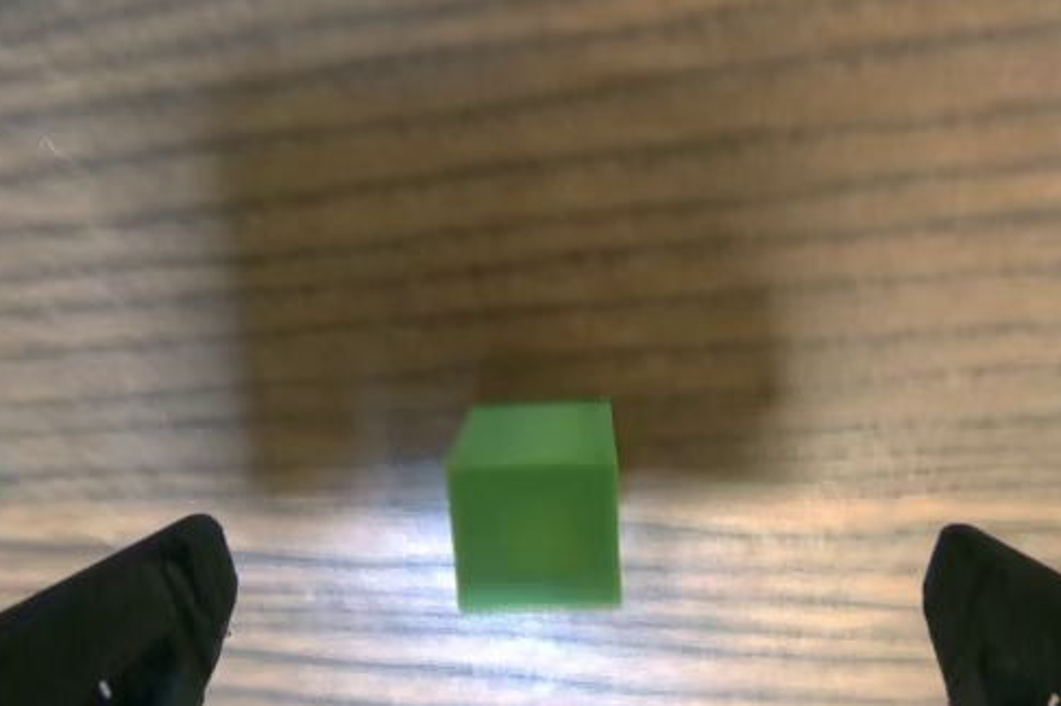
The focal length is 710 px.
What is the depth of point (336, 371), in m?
0.128
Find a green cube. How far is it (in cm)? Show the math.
Location: (537, 506)
Endpoints: (450, 511), (618, 503)
Size in the image = sqrt((618 - 450)^2 + (511 - 503)^2) = 168 px
Actual size ≈ 2.3 cm
Distance from the camera = focal length * actual size / size in the image = 710 * 2.3 / 168 = 9.7 cm
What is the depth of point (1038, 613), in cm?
7.1
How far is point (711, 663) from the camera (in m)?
0.143
